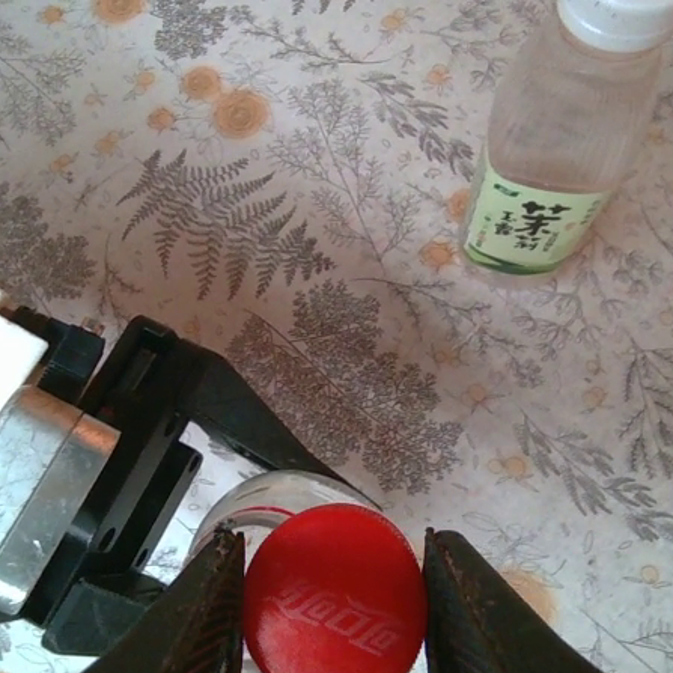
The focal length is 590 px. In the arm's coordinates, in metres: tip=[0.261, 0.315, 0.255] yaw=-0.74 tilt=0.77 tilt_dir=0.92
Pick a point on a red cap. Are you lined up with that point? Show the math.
Red cap: pixel (334, 607)
Where the gripper would land if lowered straight down: (333, 563)
Error right in the image ≈ 0.000 m
Error up in the image ≈ -0.006 m
Image right, in the arm's axes = (cos(yaw), sin(yaw)) = (cos(-0.74), sin(-0.74)) = (0.738, -0.674)
Image up, in the arm's axes = (-sin(yaw), cos(yaw)) = (0.674, 0.738)
Move = error right × image right + error up × image up = 0.000 × (0.738, -0.674) + (-0.006) × (0.674, 0.738) = (-0.004, -0.004) m
Goal = tip + move = (0.261, 0.315) + (-0.004, -0.004) = (0.257, 0.311) m
Distance to move = √((-0.004)² + (-0.004)²) = 0.006 m
Lined up (within 0.02 m)? 0.006 < 0.02, so yes
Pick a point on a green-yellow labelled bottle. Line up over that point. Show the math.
Green-yellow labelled bottle: pixel (557, 151)
Where the gripper would land if lowered straight down: (333, 563)
Error right in the image ≈ 0.083 m
Error up in the image ≈ 0.151 m
Image right, in the arm's axes = (cos(yaw), sin(yaw)) = (cos(-0.74), sin(-0.74)) = (0.738, -0.674)
Image up, in the arm's axes = (-sin(yaw), cos(yaw)) = (0.674, 0.738)
Move = error right × image right + error up × image up = 0.083 × (0.738, -0.674) + 0.151 × (0.674, 0.738) = (0.163, 0.055) m
Goal = tip + move = (0.261, 0.315) + (0.163, 0.055) = (0.424, 0.370) m
Distance to move = √(0.163² + 0.055²) = 0.172 m
Lined up before the move (within 0.02 m)? 0.172 ≥ 0.02, so no
